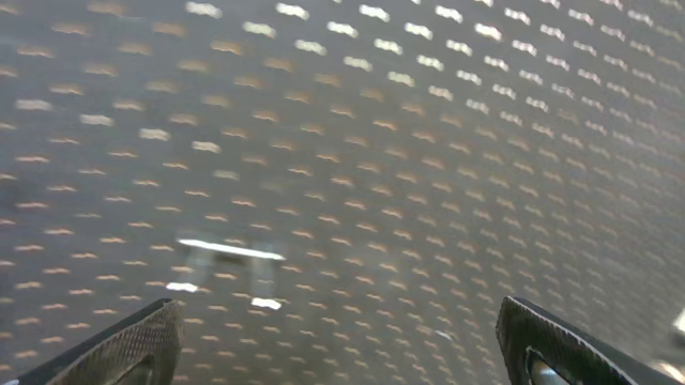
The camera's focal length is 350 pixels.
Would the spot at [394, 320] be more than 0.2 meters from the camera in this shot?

yes

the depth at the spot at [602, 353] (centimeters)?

Roughly 6.6 centimeters.

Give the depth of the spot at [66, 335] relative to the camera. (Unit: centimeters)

Around 21.7 centimeters.

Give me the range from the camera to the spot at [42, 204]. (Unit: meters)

About 0.193 meters from the camera.

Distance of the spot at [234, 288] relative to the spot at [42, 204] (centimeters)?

About 11.7 centimeters.

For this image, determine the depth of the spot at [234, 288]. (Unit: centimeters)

Estimated at 23.1 centimeters.

